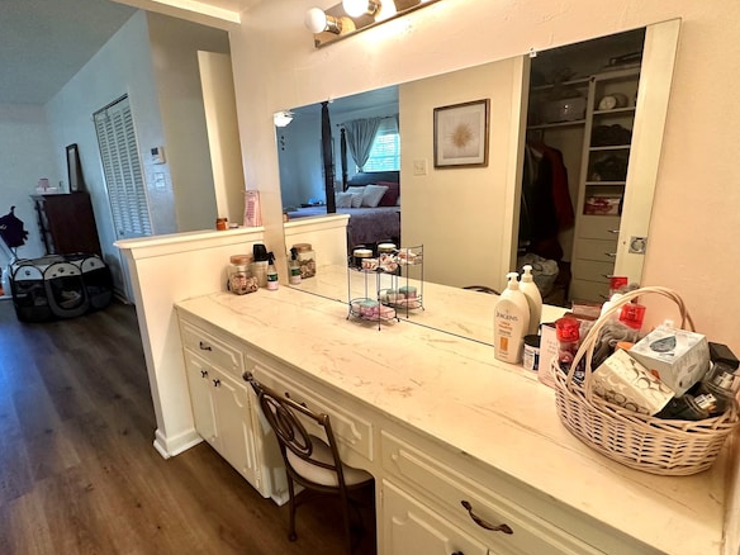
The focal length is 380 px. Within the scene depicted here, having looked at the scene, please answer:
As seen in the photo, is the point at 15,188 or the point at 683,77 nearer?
the point at 683,77

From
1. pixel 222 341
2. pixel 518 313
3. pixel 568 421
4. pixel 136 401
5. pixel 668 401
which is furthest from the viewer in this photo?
pixel 136 401

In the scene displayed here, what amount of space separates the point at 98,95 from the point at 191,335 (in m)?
3.51

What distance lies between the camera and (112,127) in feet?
12.4

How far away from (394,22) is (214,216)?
92.9 inches

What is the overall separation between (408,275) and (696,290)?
0.89 meters

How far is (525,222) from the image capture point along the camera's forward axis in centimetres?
120

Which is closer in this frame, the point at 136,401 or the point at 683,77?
the point at 683,77

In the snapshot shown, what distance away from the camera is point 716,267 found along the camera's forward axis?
859 millimetres

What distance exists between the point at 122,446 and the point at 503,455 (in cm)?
218

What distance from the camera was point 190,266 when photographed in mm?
1905

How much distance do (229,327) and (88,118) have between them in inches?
170

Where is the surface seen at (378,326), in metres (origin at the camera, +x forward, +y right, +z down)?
(1.45, 0.03, 0.18)

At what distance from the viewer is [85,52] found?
3.52 m

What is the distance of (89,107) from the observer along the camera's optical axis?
4.14m

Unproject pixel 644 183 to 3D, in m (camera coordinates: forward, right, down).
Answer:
(0.93, 0.66, -0.23)

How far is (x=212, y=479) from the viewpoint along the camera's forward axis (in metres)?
1.85

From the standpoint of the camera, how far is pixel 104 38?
3.23 m

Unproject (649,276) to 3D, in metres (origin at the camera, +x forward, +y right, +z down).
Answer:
(0.96, 0.69, 0.00)

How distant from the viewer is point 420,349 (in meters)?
1.24

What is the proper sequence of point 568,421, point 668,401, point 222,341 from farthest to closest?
point 222,341 → point 568,421 → point 668,401

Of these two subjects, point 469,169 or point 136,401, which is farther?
point 136,401

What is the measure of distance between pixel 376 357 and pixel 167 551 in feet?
3.92
